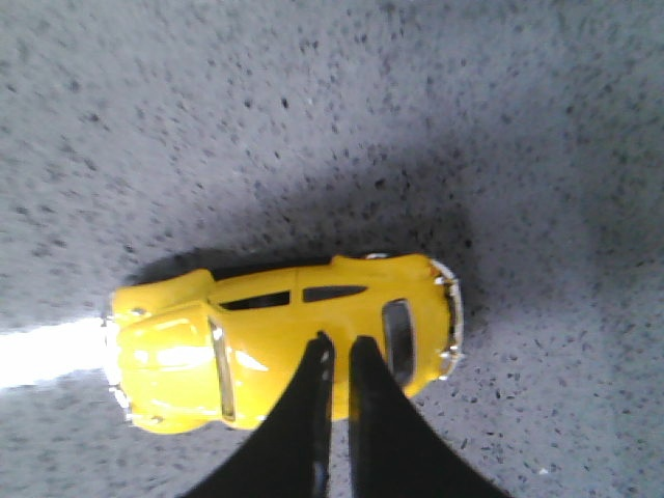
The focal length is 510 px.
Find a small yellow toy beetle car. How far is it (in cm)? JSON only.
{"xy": [203, 350], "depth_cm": 14.0}
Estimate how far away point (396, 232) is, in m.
0.172
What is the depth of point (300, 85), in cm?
16.4
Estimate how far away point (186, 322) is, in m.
0.142
